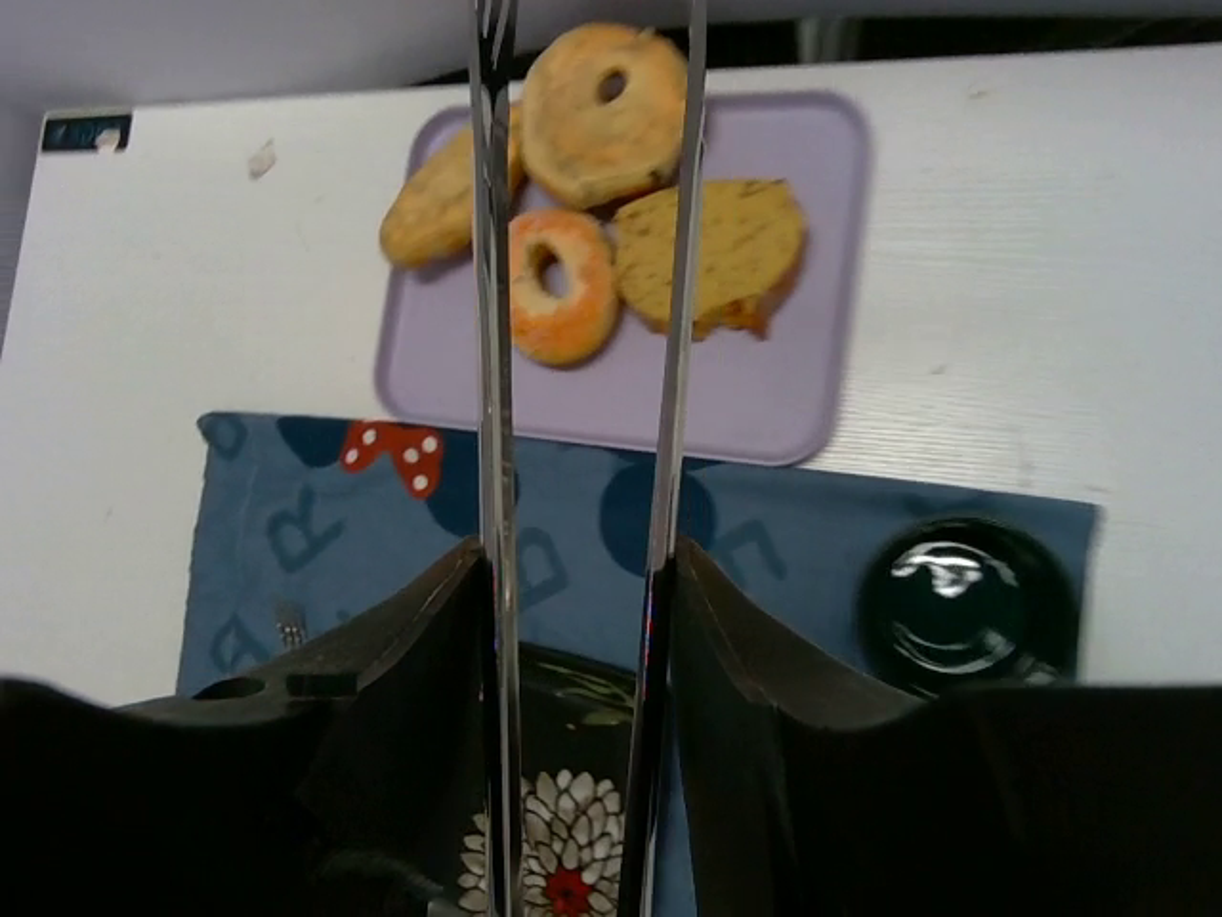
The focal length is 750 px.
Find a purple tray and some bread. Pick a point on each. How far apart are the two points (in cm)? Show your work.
Purple tray: at (760, 396), depth ≈ 42.9 cm
Bread: at (600, 144), depth ≈ 42.9 cm
Gap in the image plane ≈ 17.2 cm
Depth gap = 42.9 - 42.9 = 0.0 cm
Distance = √(gap in the image plane² + depth gap²) = √(17.2² + 0.0²) = 17.2 cm
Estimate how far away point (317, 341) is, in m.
0.541
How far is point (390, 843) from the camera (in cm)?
7.8
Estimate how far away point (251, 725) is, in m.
0.049
